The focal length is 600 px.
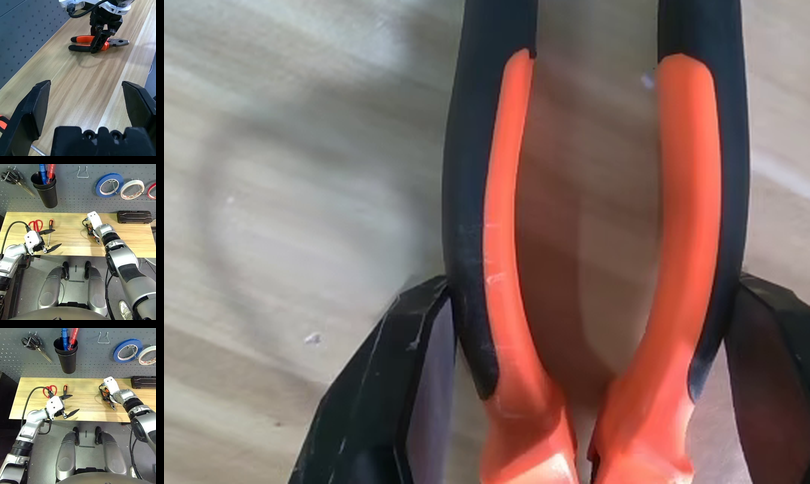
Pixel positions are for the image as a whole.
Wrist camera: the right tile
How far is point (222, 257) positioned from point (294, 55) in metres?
0.042

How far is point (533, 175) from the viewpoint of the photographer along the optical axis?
0.118 m

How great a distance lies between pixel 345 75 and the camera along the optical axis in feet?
0.375

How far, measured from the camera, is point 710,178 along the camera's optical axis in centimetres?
10.0

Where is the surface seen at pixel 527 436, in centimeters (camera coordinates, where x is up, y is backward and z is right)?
(-3.8, -11.4, 0.8)

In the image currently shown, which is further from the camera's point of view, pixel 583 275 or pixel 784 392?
pixel 583 275

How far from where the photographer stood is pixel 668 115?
103mm

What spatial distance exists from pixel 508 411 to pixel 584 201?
44mm

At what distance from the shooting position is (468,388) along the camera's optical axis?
13.1 cm

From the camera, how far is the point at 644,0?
0.109 m

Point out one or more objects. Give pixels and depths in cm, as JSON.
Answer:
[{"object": "orange-and-black pliers", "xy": [688, 201], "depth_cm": 10.2}]

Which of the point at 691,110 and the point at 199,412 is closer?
the point at 691,110

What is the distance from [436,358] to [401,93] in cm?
5.0

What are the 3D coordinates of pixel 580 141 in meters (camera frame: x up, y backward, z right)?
(0.020, -0.116, 0.018)

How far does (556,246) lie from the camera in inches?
4.74

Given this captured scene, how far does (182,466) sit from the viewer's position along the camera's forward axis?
0.132 m

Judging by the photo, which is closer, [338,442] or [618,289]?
[338,442]

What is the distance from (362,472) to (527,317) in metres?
0.055
